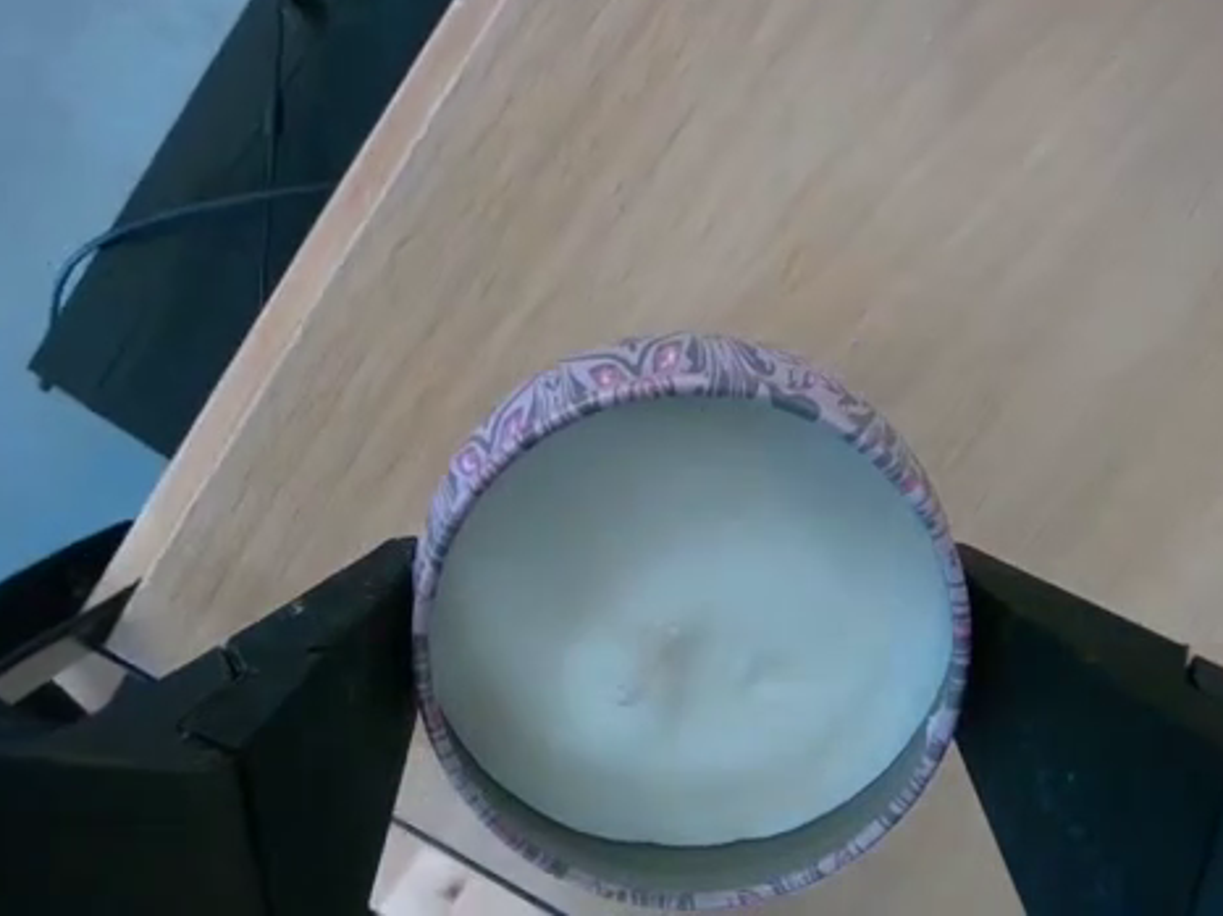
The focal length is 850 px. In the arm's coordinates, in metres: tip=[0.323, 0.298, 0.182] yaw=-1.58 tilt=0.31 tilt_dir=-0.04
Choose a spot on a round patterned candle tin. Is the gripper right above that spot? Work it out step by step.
Round patterned candle tin: at (688, 639)
Where the gripper would land: (680, 600)
Gap right in the image ≈ 0.000 m
Gap up in the image ≈ -0.001 m
Image right, in the arm's axes = (cos(yaw), sin(yaw)) = (cos(-1.58), sin(-1.58)) = (-0.009, -1.000)
Image up, in the arm's axes = (-sin(yaw), cos(yaw)) = (1.000, -0.009)
Move = gap right · image right + gap up · image up = 0.000 · (-0.009, -1.000) + (-0.001) · (1.000, -0.009) = (-0.001, 0.000) m
Goal = tip + move = (0.323, 0.298) + (-0.001, 0.000) = (0.322, 0.298) m
Length of the move = √((-0.001)² + 0.000²) = 0.001 m
Lined up (within 0.02 m)? 0.001 < 0.02, so yes
